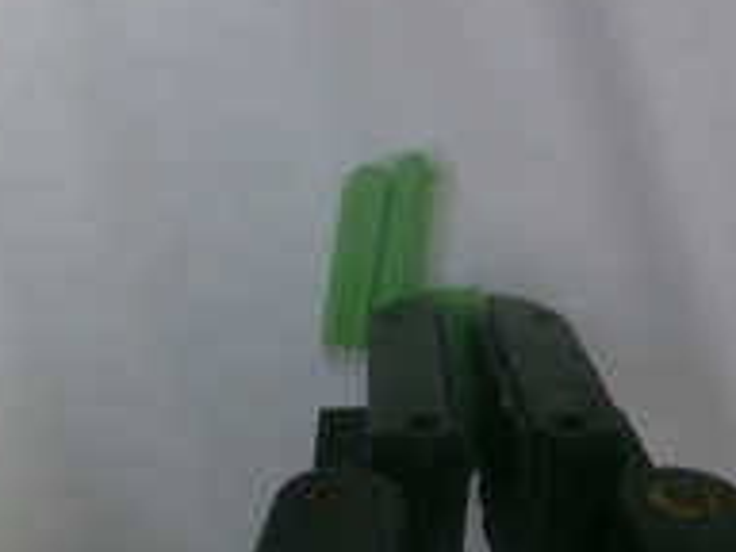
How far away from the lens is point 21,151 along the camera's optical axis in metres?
0.125

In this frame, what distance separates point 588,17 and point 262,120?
0.159 ft

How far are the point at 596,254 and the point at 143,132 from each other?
0.068 meters

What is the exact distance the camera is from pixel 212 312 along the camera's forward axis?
0.123 meters

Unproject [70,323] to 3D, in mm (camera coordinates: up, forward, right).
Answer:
(-7, 125, -44)

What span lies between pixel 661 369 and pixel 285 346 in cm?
5.4

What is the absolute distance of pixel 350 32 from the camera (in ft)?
0.397

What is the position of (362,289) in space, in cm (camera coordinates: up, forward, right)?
(-0.2, 11.9, -0.1)

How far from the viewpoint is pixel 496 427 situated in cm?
8.5

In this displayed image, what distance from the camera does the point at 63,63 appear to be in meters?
0.125

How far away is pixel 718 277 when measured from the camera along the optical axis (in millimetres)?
117

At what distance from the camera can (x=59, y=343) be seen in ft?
0.411

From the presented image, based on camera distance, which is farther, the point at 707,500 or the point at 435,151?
the point at 435,151

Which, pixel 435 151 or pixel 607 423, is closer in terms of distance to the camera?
pixel 607 423

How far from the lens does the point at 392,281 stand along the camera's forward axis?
4.64 inches

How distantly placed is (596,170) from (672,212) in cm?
1.2

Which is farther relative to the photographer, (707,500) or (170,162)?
(170,162)

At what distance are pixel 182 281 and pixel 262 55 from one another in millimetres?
35

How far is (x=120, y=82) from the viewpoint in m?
0.124

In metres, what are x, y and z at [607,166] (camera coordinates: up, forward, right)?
(0.015, 0.118, 0.034)
